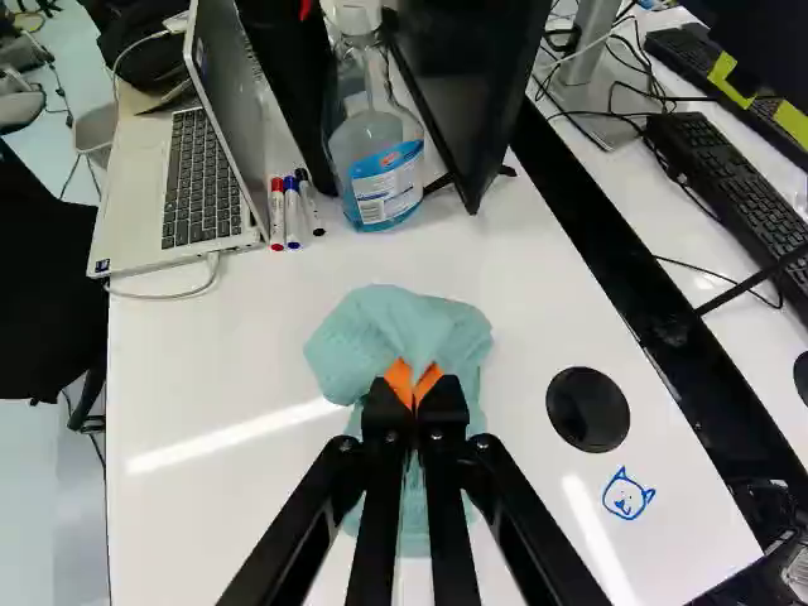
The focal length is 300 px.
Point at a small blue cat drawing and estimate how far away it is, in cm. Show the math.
Location: (626, 499)
Opposite edges: (613, 512), (637, 483)
Size in the image = sqrt((637 - 613)^2 + (512 - 483)^2) = 38 px
Physical size ≈ 3.8 cm
Depth = focal length * physical size / size in the image = 300 * 3.8 / 38 = 30.0 cm
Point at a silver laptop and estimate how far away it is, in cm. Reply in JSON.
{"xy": [186, 196], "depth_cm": 42.8}
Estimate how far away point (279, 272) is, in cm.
39.7
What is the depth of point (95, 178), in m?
1.51
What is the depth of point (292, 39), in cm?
26.2
